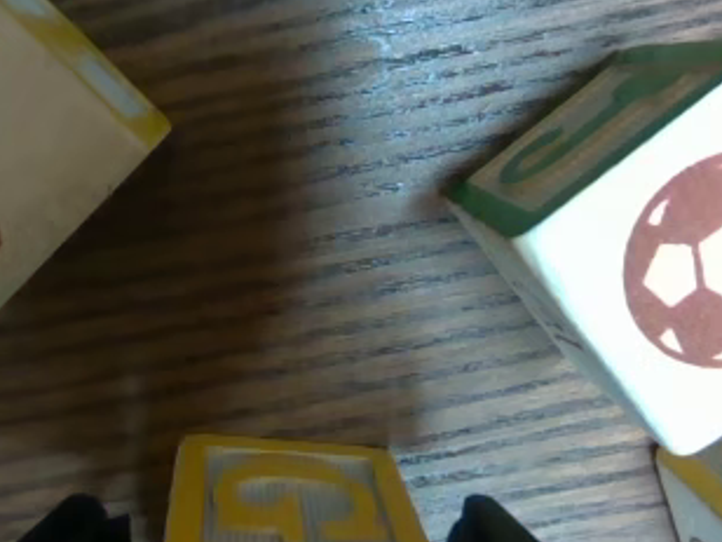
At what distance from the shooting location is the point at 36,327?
100mm

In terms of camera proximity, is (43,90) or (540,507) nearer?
(43,90)

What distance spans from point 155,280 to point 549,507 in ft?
0.22

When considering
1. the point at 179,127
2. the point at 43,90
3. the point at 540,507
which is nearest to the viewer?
the point at 43,90

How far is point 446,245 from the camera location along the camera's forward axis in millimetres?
105

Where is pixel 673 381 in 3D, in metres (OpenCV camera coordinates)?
(0.031, 0.011, 0.081)

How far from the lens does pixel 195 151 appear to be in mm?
97

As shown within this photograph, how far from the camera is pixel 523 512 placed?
11.7cm

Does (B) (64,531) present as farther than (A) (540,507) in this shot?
No

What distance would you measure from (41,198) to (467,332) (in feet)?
0.20

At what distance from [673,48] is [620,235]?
0.03 metres

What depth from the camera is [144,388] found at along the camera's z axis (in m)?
0.10

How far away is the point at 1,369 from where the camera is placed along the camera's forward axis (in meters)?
0.10

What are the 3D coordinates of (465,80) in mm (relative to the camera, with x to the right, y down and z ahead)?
(13, -24, 100)

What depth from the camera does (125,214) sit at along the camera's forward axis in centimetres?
9.8

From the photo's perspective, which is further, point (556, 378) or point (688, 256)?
point (556, 378)

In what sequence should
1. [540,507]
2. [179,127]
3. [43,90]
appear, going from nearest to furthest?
[43,90] → [179,127] → [540,507]

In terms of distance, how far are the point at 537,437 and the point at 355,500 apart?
0.03 meters

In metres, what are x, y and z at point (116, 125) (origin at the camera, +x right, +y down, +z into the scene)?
(-0.023, -0.013, 0.068)

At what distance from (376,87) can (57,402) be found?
61 mm

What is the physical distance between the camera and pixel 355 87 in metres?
0.10

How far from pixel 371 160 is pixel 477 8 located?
2.3cm

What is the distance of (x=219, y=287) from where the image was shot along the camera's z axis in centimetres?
10.2
